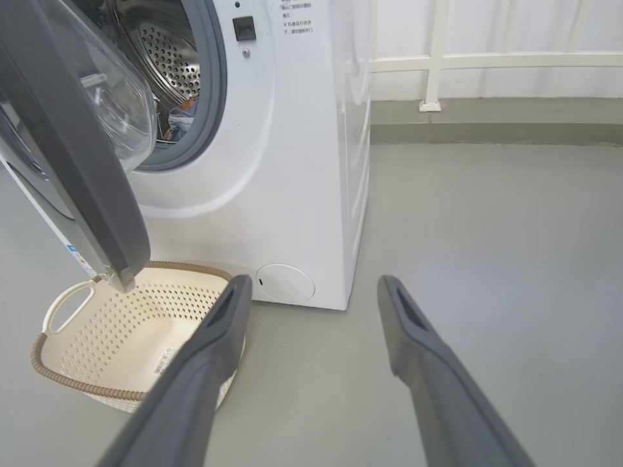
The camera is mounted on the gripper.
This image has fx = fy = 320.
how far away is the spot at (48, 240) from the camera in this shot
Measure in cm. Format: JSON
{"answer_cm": 87}
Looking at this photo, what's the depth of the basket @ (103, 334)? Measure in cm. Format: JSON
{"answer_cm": 54}
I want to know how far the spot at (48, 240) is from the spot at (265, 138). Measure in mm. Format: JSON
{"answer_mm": 866}
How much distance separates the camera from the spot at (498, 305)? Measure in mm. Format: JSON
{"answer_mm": 564}
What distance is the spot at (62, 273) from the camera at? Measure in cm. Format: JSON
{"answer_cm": 76}
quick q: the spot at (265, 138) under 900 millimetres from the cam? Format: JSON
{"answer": true}
